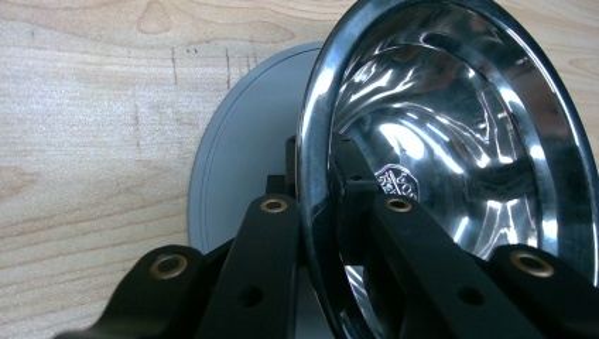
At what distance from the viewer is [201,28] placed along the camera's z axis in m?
0.12

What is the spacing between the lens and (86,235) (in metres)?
0.10

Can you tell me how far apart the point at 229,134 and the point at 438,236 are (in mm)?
81

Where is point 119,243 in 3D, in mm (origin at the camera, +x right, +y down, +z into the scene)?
(-58, 24, 98)

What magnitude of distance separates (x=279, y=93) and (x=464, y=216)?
0.11 metres

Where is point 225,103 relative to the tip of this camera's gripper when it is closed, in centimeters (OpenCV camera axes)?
(-3.3, -2.1, 1.1)

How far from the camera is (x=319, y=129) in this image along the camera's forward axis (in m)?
0.09

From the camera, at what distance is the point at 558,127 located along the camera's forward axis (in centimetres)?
14.3

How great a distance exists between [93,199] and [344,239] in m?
0.08

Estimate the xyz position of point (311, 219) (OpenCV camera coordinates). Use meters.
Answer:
(0.003, 0.013, 0.082)

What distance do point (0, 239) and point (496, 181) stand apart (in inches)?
7.91

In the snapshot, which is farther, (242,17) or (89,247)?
(242,17)

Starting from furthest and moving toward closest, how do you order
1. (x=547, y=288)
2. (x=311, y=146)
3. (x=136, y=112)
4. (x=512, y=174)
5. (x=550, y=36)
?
(x=550, y=36) → (x=512, y=174) → (x=136, y=112) → (x=311, y=146) → (x=547, y=288)

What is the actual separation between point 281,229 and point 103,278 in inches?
2.54

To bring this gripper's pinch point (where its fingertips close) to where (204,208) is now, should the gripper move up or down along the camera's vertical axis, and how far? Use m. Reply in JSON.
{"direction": "down", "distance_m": 0.018}

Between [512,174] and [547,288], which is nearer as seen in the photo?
[547,288]

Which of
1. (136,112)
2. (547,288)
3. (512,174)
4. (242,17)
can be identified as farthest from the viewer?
(512,174)

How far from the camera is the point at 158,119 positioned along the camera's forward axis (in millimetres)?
111

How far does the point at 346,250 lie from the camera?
0.279ft

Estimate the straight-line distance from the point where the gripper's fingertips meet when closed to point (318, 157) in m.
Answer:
0.02

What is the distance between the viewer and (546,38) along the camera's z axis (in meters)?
0.23

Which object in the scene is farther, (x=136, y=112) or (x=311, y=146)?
(x=136, y=112)

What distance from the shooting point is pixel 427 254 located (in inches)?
2.37

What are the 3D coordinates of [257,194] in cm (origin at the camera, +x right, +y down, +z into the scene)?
(-1.6, 0.9, 11.6)

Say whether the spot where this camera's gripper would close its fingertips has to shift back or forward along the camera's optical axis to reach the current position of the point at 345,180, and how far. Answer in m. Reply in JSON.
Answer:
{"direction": "back", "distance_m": 0.025}

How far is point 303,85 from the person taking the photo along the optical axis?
0.14 meters
